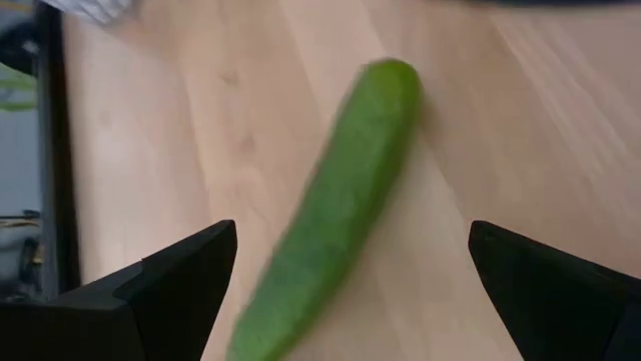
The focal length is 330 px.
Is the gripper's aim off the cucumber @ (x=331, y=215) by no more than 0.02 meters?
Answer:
yes
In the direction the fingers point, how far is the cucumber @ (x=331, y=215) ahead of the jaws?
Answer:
About 0.025 meters, forward only.
